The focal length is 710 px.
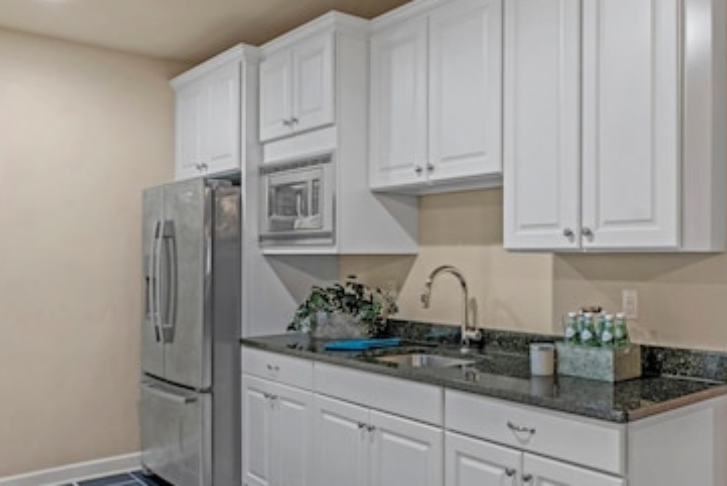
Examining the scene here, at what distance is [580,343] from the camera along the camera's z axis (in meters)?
2.47

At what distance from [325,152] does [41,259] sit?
6.44 ft

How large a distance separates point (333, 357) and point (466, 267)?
2.78ft

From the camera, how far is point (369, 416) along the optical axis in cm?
298

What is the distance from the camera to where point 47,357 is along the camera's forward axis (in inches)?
177

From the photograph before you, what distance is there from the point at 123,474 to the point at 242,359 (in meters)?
1.29

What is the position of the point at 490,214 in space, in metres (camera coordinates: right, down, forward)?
(0.62, -0.14, 3.43)

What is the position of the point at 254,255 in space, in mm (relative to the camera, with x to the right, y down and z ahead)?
(-590, 69, 4089)

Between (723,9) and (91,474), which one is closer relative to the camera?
(723,9)

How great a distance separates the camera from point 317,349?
3468 mm

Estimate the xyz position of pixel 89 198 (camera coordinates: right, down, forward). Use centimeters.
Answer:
(-165, -27, 463)

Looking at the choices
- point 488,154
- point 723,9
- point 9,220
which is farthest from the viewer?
point 9,220

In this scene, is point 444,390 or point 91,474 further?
point 91,474

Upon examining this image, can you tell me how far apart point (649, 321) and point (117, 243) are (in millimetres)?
3398

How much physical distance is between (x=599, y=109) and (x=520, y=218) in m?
0.52

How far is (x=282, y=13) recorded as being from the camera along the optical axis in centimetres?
398

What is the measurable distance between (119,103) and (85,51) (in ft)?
1.15

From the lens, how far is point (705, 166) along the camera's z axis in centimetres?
222

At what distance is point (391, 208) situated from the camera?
3746 millimetres

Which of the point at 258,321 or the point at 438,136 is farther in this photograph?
the point at 258,321

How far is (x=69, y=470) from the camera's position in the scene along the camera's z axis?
14.8ft

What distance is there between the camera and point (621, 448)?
195cm

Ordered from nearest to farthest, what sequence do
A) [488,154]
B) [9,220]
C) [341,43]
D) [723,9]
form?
[723,9] → [488,154] → [341,43] → [9,220]
